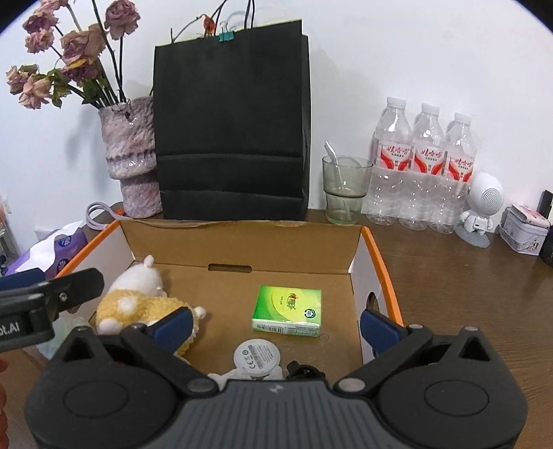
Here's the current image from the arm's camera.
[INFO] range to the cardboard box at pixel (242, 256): 32.2 centimetres
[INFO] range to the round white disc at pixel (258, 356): 21.2 centimetres
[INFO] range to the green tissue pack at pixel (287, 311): 24.5 centimetres
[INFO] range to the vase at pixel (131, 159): 39.9 centimetres
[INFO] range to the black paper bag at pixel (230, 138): 35.7 centimetres
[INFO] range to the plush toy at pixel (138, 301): 20.8 centimetres
